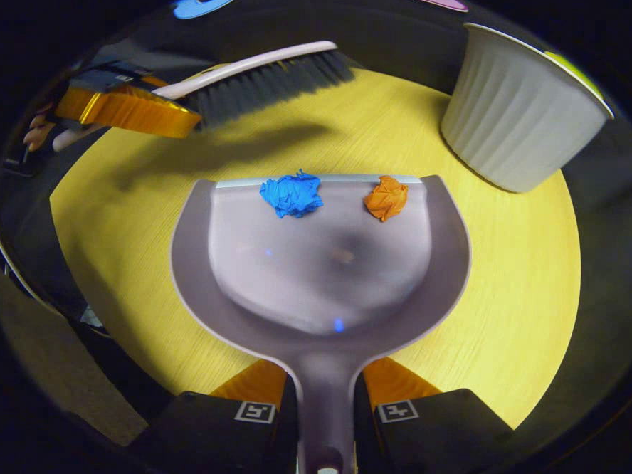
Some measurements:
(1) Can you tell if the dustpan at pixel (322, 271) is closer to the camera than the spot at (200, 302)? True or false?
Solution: False.
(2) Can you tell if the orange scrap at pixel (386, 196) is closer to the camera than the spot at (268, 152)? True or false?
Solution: True.
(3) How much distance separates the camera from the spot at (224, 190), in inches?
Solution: 7.8 in.
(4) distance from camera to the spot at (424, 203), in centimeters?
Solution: 19.0 cm.
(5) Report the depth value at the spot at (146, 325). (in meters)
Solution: 0.188 m.
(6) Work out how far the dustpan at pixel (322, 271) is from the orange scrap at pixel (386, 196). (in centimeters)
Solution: 8.6 cm.
